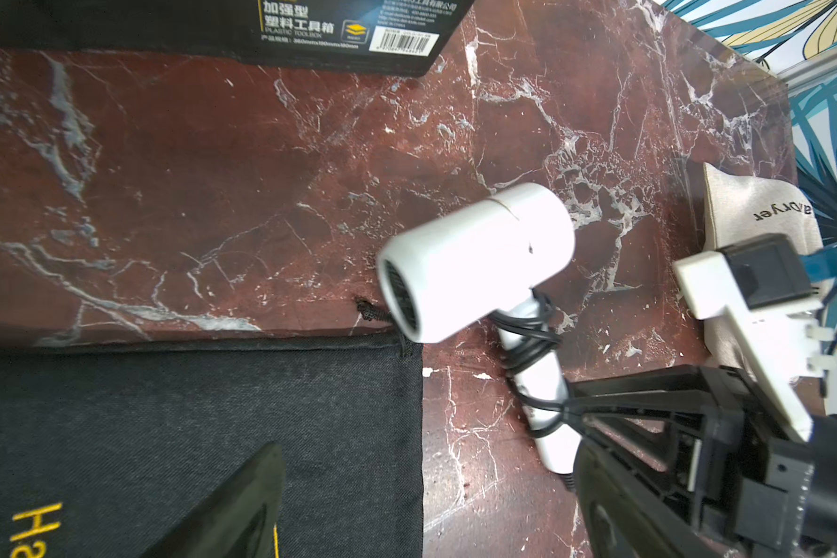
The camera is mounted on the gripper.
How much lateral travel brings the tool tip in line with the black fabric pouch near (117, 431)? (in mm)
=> left: 147
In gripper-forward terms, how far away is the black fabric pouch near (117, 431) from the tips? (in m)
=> 0.040
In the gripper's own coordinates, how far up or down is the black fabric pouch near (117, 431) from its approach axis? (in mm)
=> down: 41
